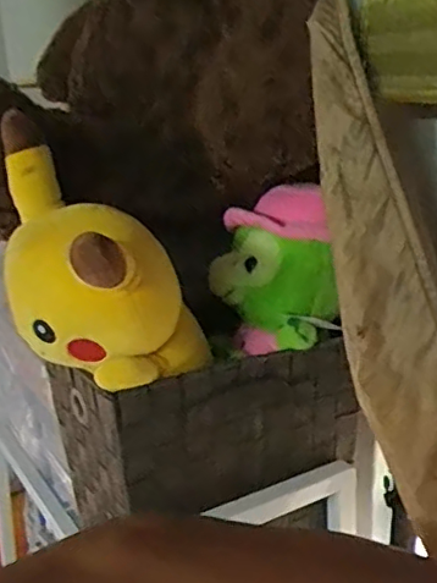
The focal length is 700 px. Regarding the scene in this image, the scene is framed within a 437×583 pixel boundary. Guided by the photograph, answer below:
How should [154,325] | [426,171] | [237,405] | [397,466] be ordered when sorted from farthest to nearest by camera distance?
[237,405]
[154,325]
[426,171]
[397,466]

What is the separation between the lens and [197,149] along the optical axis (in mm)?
598

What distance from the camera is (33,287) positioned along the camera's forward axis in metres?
0.525

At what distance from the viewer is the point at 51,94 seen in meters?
0.865

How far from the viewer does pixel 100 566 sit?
0.266 metres

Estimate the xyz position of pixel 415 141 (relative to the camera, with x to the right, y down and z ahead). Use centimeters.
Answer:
(13.5, -10.2, 48.0)

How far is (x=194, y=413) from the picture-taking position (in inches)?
21.65

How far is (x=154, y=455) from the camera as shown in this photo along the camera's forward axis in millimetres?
556

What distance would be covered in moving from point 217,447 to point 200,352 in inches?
3.22

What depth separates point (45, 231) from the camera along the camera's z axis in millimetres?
536

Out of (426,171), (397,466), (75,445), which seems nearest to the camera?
(397,466)

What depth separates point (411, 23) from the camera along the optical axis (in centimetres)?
37.4

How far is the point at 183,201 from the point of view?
627mm

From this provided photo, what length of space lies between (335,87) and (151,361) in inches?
9.89

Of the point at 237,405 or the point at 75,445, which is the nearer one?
the point at 237,405

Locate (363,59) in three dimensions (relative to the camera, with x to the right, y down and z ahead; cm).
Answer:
(8.1, -12.8, 39.9)

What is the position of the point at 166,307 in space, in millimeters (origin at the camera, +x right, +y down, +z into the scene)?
(-38, 12, 524)

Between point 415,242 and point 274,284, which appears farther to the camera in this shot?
point 274,284

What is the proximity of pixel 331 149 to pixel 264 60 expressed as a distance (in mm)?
213

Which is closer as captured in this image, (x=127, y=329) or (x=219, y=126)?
(x=127, y=329)

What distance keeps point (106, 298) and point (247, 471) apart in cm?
21.2

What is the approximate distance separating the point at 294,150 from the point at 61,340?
242mm

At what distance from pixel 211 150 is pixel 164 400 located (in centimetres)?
21.1
